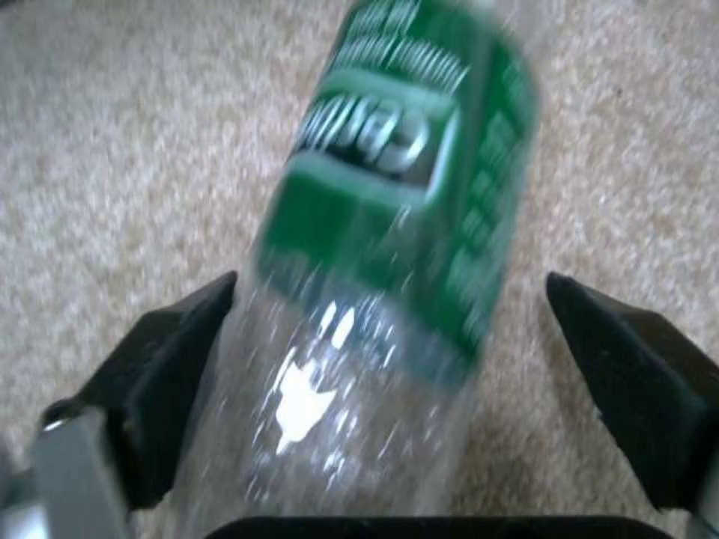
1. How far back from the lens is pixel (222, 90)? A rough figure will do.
6 in
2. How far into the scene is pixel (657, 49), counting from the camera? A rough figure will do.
6 in
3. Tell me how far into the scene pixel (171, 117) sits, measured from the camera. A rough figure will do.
6 in
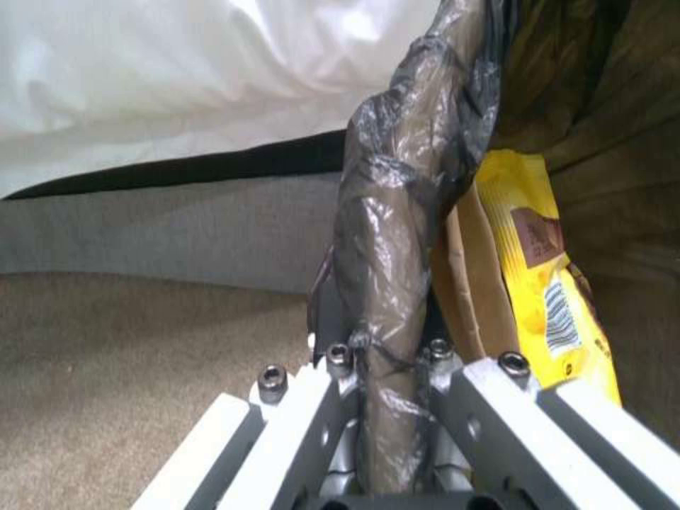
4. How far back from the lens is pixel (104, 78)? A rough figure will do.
10 in
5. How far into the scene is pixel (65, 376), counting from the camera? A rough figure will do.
17 in
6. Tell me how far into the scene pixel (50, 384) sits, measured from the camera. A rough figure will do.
16 in
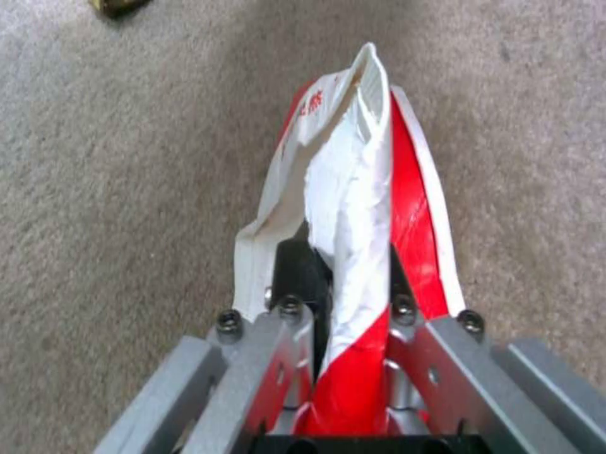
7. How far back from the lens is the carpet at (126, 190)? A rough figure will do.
7 in
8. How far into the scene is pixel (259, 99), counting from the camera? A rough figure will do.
7 in
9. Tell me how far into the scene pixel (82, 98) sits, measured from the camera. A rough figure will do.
8 in
